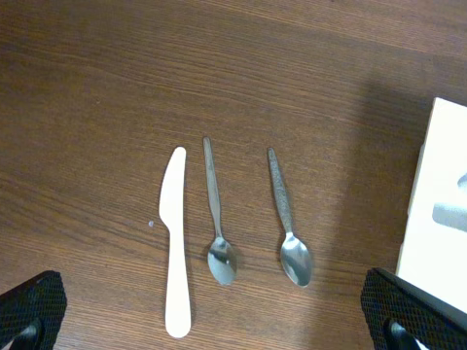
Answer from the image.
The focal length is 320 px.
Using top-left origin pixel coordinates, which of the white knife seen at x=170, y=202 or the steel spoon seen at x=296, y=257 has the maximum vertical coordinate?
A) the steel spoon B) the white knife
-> A
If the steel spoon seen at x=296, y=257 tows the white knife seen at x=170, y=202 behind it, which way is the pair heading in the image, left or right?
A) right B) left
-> A
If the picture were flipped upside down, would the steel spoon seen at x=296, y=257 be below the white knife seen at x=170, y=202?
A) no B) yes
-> A
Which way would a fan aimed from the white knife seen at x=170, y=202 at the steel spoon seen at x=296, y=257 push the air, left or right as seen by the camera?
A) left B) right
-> B
